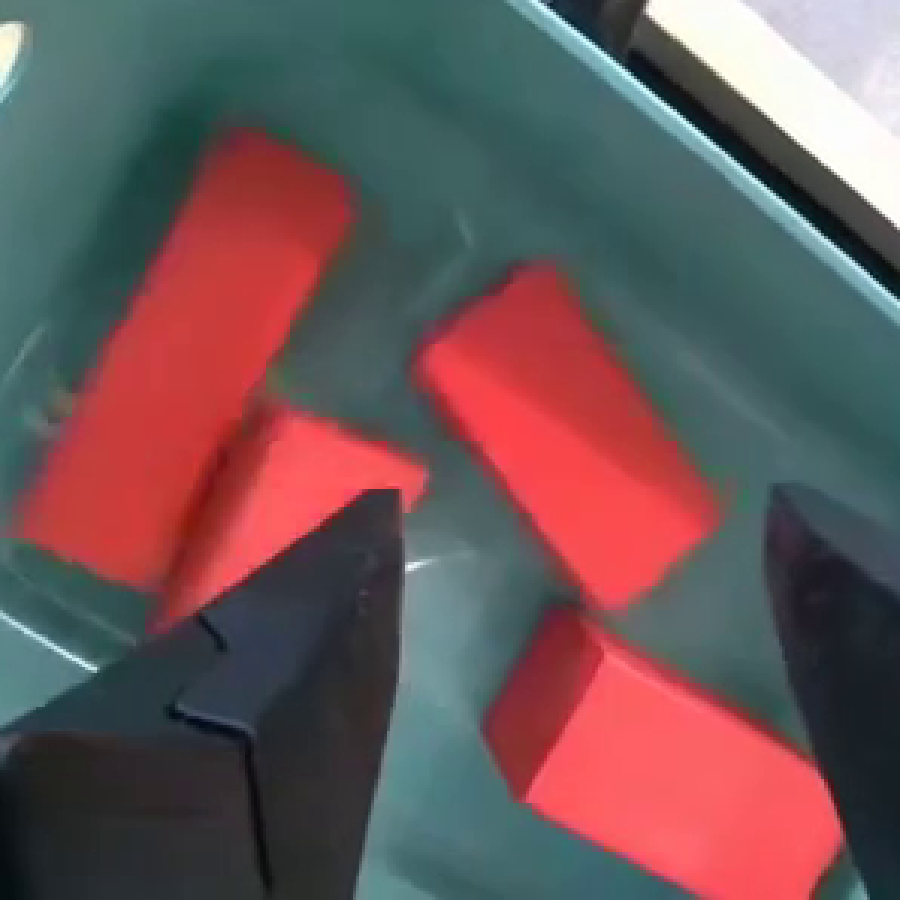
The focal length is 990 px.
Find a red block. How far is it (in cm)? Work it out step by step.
Pixel: (258, 234)
Edge pixels: (78, 563), (298, 153)
Apparent size = sqrt((298 - 78)**2 + (563 - 153)**2) = 465 px
True size ~ 7.6 cm
Depth = focal length * true size / apparent size = 990 * 7.6 / 465 = 16.2 cm
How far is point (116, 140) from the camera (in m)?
0.158
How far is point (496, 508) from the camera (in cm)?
19.2
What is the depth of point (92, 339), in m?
0.172
